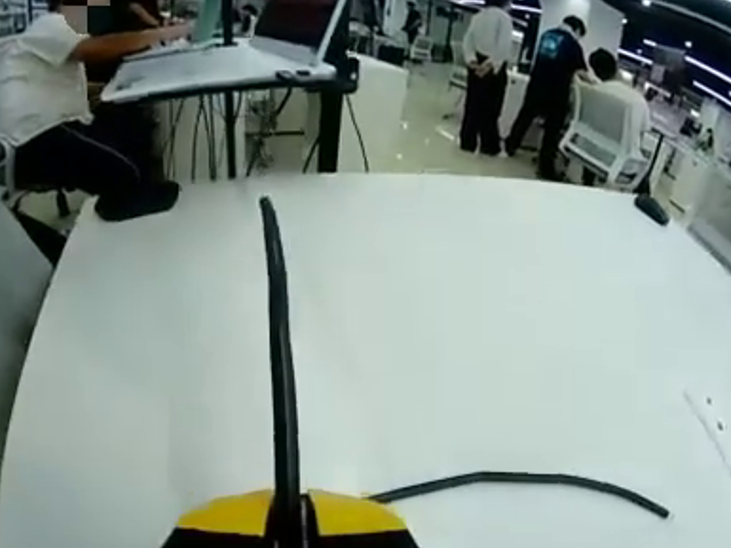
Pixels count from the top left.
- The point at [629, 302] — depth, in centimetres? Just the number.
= 42.2
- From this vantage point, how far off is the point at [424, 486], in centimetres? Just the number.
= 20.5
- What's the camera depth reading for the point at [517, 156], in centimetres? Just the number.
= 367.6
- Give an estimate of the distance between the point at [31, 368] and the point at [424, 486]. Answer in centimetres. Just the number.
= 28.5
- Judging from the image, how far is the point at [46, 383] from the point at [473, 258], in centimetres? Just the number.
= 41.2
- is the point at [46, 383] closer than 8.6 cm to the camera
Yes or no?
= No.
